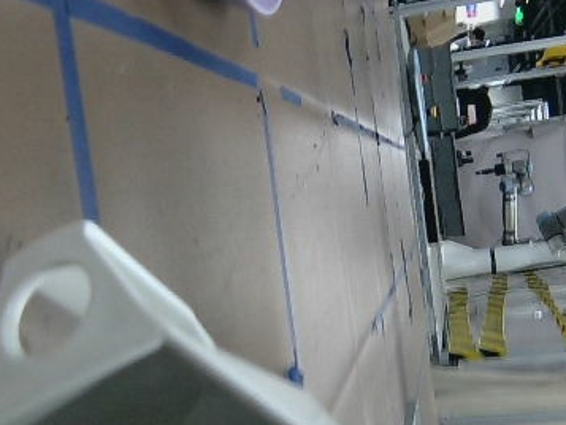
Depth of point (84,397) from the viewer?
16 cm
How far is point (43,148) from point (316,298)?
37 cm
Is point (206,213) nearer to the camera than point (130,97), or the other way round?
point (130,97)
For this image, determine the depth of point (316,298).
55 cm
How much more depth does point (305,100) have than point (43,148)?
40 cm
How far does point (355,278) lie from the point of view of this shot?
76 cm
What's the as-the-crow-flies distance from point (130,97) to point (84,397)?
14 cm
